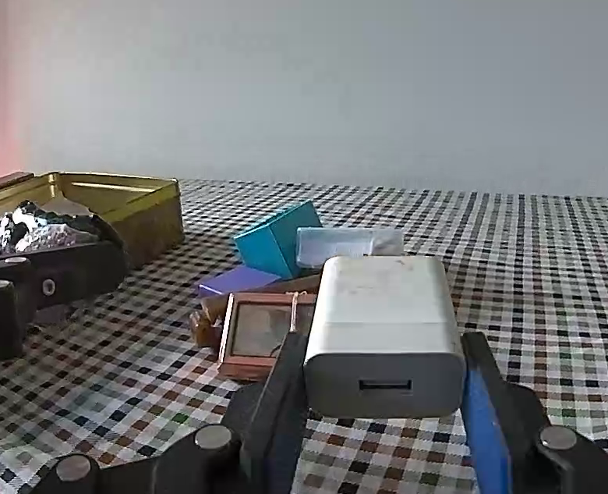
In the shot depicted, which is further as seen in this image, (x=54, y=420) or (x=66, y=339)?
(x=66, y=339)

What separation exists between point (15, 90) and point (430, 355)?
0.936 metres

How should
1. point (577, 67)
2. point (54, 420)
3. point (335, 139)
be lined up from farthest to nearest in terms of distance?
point (335, 139)
point (577, 67)
point (54, 420)

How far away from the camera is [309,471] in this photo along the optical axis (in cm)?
16.7

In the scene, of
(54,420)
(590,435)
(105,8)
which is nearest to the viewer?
(590,435)

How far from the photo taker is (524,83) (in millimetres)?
474

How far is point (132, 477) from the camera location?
0.075 m

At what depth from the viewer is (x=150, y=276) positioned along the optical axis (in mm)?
348

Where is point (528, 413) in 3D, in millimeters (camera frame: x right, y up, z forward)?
(43, -33, 82)

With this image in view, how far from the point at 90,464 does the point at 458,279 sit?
0.283 m

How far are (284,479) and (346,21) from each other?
1.773 feet

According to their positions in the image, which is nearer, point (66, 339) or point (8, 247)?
point (8, 247)

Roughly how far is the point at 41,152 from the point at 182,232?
1.788 feet

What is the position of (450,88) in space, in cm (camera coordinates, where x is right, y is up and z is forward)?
(16.4, 18.1, 50.7)

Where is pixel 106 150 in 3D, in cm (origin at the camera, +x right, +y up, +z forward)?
(-32.2, 14.9, 71.4)

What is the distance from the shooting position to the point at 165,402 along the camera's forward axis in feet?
0.685

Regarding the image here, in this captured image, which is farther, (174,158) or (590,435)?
(174,158)

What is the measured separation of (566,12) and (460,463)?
19.41 inches

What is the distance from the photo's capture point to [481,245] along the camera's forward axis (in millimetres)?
371

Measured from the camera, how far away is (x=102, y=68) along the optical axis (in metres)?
0.670

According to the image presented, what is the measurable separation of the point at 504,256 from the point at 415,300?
26.5cm

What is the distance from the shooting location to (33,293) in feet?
0.421

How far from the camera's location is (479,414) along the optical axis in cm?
9.0
